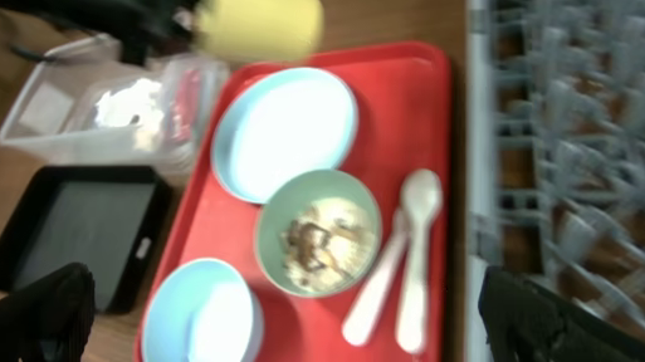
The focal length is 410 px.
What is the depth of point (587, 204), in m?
0.32
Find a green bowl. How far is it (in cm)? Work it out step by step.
Location: (317, 185)
Opposite edges: (318, 170), (318, 297)
Size in pixels = 297 - 170 = 127 px
Physical size ≈ 11.7 cm
Distance from the camera = focal length · physical size / size in pixels = 410 · 11.7 / 127 = 37.8 cm
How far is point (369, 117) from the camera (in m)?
0.46
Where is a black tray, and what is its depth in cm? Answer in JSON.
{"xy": [87, 219], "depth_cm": 57.6}
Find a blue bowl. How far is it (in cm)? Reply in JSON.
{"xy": [205, 324], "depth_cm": 41.5}
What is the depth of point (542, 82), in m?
0.38
